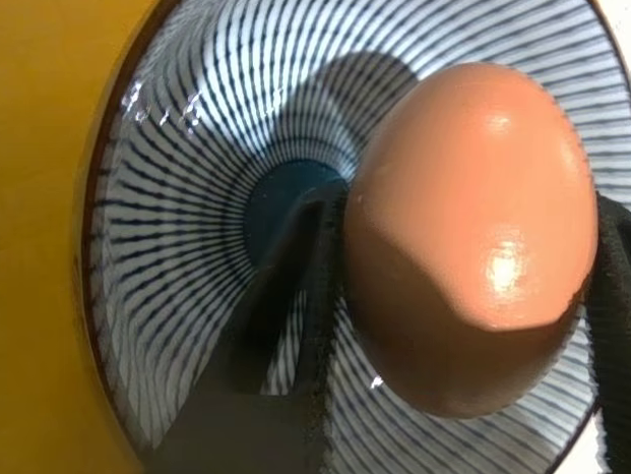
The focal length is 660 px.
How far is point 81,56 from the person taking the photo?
132 millimetres

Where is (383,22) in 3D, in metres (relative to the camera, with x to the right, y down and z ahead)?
(0.016, -0.047, 0.145)

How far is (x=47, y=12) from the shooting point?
0.129m

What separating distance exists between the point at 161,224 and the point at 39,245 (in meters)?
0.023

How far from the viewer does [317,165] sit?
6.02 inches

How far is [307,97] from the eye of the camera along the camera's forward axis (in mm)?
147

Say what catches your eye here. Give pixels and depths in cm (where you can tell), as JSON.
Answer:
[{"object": "light-brown egg", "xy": [474, 241]}, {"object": "blue-and-white striped bowl", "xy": [204, 129], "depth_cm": 13.3}]

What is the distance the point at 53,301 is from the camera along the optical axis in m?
0.132

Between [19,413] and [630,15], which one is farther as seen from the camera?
[630,15]

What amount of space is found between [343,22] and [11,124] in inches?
2.67

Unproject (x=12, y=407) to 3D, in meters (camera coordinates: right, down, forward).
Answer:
(-0.055, 0.031, 0.128)

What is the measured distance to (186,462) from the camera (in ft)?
0.235

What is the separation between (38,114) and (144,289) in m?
0.038

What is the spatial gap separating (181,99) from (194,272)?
3.4cm

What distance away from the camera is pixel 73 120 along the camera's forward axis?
0.132m

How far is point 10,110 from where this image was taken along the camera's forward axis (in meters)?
0.126

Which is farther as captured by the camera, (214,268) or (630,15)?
(630,15)
